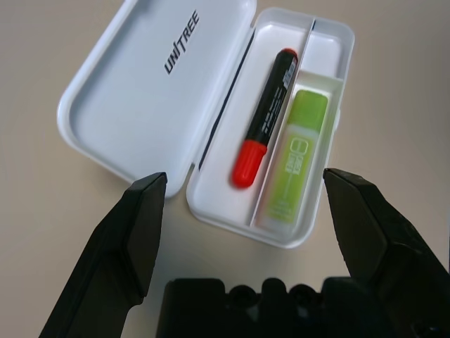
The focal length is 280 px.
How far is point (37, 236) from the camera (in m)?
0.180
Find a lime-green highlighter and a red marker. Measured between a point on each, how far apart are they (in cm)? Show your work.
Lime-green highlighter: at (290, 172), depth ≈ 19.0 cm
Red marker: at (254, 149), depth ≈ 19.4 cm
Offset in the image plane ≈ 2.9 cm
Depth offset = 19.4 - 19.0 = 0.4 cm
Straight-line distance = √(offset in the image plane² + depth offset²) = √(2.9² + 0.4²) = 2.9 cm
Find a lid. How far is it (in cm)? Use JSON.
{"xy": [138, 109], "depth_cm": 15.6}
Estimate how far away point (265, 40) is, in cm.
24.6
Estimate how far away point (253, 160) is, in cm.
19.3
